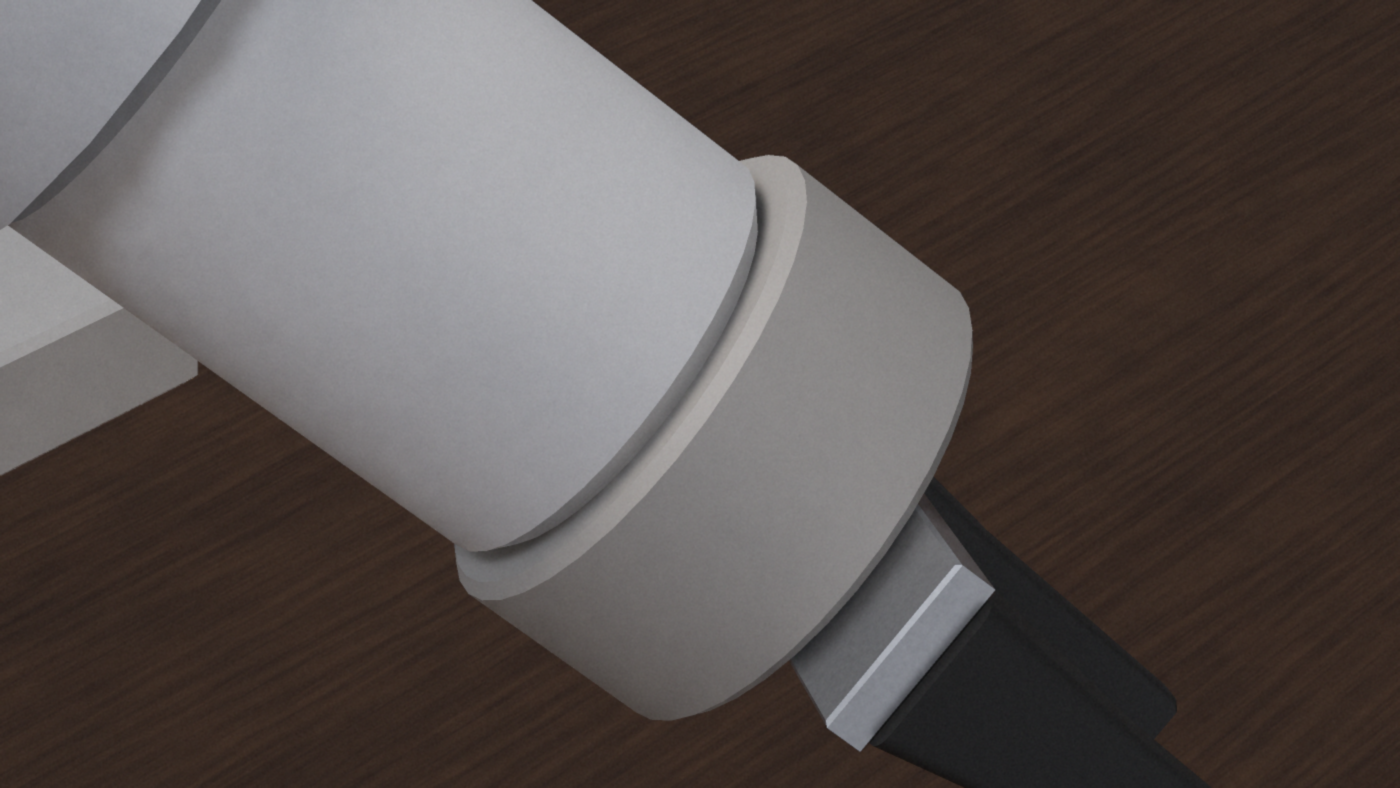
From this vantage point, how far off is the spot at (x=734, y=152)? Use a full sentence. Measured from the camera, the spot at (x=734, y=152) is 2.59m away.
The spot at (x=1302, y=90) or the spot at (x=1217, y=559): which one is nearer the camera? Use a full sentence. Comparing the spot at (x=1302, y=90) and the spot at (x=1217, y=559), the smaller distance from the camera belongs to the spot at (x=1217, y=559).
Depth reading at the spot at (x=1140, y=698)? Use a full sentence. From where the picture was taken, the spot at (x=1140, y=698) is about 0.55m away.
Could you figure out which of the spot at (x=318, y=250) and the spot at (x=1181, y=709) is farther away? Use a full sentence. Out of the spot at (x=318, y=250) and the spot at (x=1181, y=709), the one further from the camera is the spot at (x=1181, y=709).
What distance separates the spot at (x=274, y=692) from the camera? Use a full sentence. The spot at (x=274, y=692) is at a depth of 2.06m.
